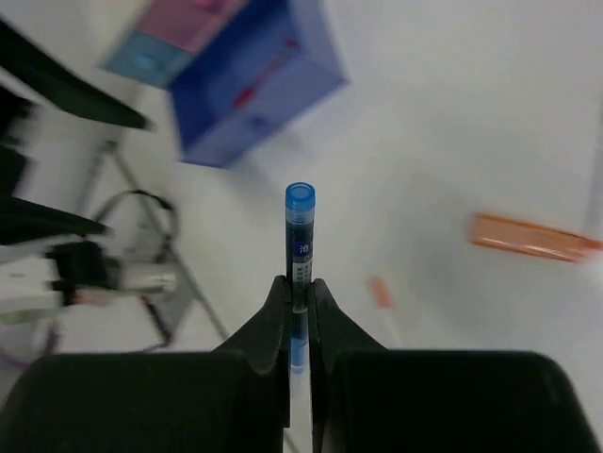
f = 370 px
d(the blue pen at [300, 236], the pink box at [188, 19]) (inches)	15.0
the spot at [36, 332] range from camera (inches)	38.4
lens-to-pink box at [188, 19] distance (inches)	15.6
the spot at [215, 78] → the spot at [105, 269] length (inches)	12.5
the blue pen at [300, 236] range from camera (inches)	4.7
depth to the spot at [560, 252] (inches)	11.1
